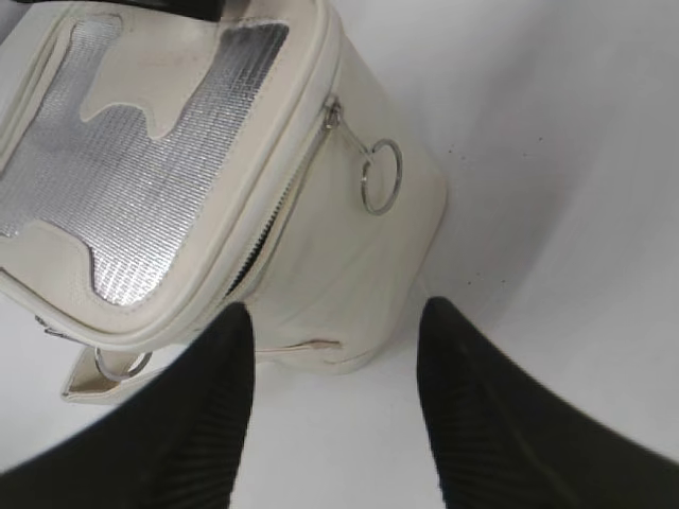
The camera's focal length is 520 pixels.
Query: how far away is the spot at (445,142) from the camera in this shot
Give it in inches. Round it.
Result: 12 in.
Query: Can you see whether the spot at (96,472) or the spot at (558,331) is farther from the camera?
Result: The spot at (558,331).
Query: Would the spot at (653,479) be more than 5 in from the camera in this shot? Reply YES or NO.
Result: NO.
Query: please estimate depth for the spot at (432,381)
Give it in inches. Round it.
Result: 4 in.
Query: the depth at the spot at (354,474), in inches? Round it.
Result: 10 in.
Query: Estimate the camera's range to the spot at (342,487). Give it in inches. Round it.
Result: 10 in.
